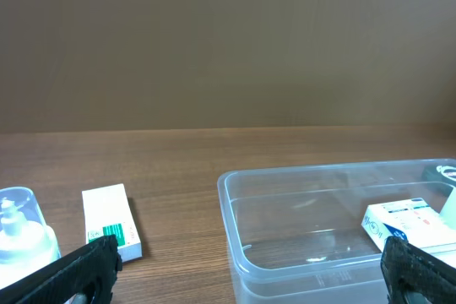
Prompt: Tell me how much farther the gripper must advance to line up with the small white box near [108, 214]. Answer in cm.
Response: Something like 18.4 cm.

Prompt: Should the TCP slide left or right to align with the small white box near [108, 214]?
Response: left

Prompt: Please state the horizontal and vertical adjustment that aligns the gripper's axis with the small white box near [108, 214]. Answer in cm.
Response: Move the gripper 16.9 cm left and 13.3 cm down.

